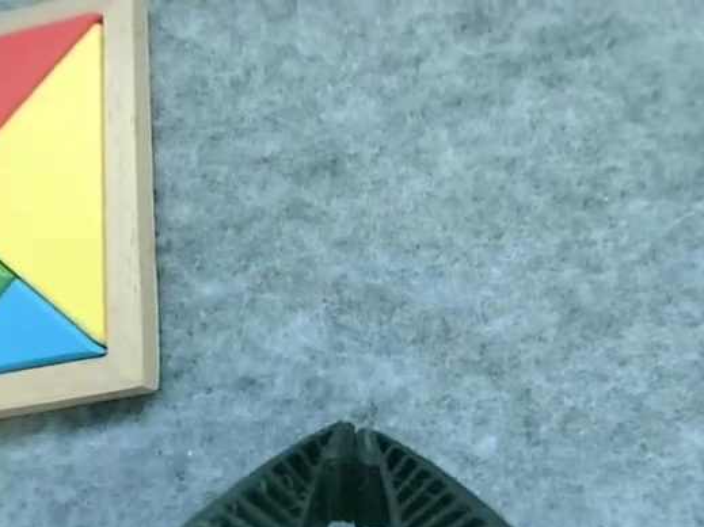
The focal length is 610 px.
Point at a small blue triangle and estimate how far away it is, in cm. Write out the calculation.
Pixel: (22, 332)
Opposite edges: (11, 283), (25, 367)
Size in pixels = √((25 - 11)² + (367 - 283)²) = 85 px
True size ≈ 2.3 cm
Distance = focal length · true size / size in pixels = 610 · 2.3 / 85 = 16.5 cm
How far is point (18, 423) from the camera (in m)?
0.159
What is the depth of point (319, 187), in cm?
16.2
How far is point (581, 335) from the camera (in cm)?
14.3
